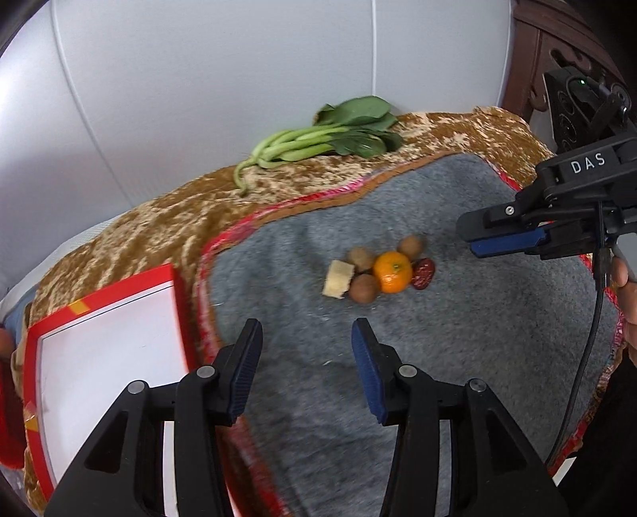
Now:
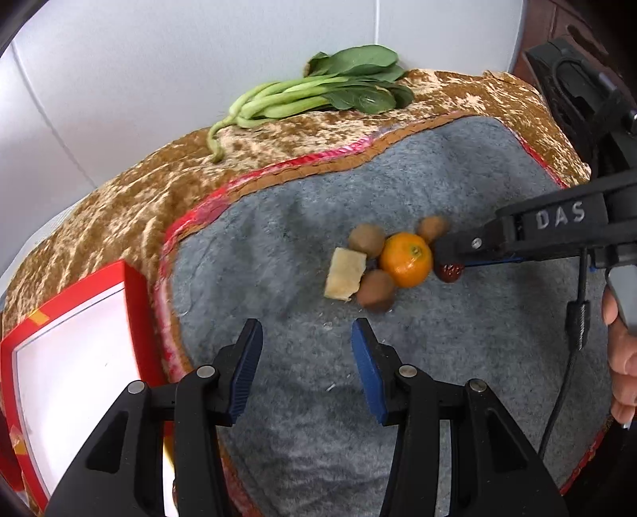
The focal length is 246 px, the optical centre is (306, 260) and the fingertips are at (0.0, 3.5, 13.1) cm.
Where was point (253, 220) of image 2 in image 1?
[273, 241]
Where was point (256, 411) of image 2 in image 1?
[269, 379]
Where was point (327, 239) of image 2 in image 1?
[327, 256]
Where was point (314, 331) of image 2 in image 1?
[315, 321]
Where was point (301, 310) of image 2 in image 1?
[306, 305]
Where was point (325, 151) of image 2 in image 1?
[328, 190]
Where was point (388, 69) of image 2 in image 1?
[381, 119]
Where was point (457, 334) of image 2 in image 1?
[426, 327]
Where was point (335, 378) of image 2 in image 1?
[330, 356]
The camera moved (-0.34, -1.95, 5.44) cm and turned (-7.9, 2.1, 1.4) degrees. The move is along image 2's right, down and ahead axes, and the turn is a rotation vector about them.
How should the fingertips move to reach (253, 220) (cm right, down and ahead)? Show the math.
Same point in image 1: (273, 241)
Lens distortion: small
With the camera's turn undone = (273, 241) rotated by (7.9, -2.1, -1.4) degrees = (262, 207)
Shift in y = 207 − 220 = -13 px
Pixels from centre = 207 − 260 = -53 px
Depth = (focal length × move down − pixels from centre × move ahead) / shift = (246 × (-1.95) − (-53) × 5.44) / (-13) = (-479.7 − (-288.32)) / (-13) = -191.38 / (-13) = 14.7 cm
Right of the camera = (x − centre x) × depth / focal length = (253 − 306) × 14.7 / 246 = -3.2 cm
Down from the camera = (y − centre y) × depth / focal length = (220 − 260) × 14.7 / 246 = -2.4 cm
Offset = (right, down, depth) − fingertips = (-3.2, -2.4, 14.7) − (0.0, 3.5, 13.1) = (-3.2, -5.9, 1.6) cm
If I closed now, would that point be between the fingertips? no
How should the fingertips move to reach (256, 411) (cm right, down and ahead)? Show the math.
Same point in image 1: (269, 379)
Lens distortion: too large to triangulate
Estimated depth ≈ 11.2 cm
Right of the camera ≈ -2.7 cm
Down from the camera ≈ 8.1 cm
Offset = (right, down, depth) − fingertips = (-2.7, 8.1, 11.2) − (0.0, 3.5, 13.1) = (-2.7, 4.6, -1.9) cm
If I closed now, would that point be between the fingertips? no
